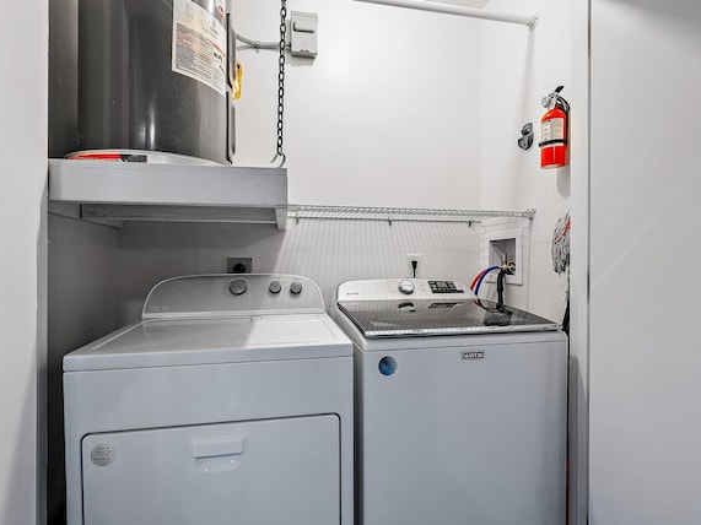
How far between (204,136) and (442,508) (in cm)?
129

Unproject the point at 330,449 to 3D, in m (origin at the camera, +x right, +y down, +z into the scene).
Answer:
(-0.05, 0.51, 0.99)

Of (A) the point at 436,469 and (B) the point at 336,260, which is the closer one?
(A) the point at 436,469

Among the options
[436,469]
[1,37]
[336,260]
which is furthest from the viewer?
[336,260]

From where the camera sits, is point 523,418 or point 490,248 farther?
point 490,248

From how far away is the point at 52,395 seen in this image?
37.2 inches

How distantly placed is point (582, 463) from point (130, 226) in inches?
78.5

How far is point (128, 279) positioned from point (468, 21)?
2274mm

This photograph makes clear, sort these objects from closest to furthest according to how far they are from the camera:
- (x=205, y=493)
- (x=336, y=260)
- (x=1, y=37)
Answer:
(x=1, y=37) < (x=205, y=493) < (x=336, y=260)

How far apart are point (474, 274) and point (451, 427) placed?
111 centimetres

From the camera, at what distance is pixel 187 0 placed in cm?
91

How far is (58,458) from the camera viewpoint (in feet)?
3.33

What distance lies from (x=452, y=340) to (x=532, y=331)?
294 millimetres

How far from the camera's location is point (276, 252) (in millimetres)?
1829

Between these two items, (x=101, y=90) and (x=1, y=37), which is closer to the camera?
(x=1, y=37)

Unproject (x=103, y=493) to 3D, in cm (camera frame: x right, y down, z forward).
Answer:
(-59, 55, 85)

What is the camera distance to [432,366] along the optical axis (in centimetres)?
112

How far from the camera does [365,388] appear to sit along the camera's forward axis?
107 cm

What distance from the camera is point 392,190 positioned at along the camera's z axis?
1985 mm

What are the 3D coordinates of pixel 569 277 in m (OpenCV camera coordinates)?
(0.78, 0.05, 1.33)

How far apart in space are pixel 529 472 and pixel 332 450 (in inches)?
26.6

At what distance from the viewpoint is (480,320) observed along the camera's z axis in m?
1.31

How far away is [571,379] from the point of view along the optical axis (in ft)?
4.12
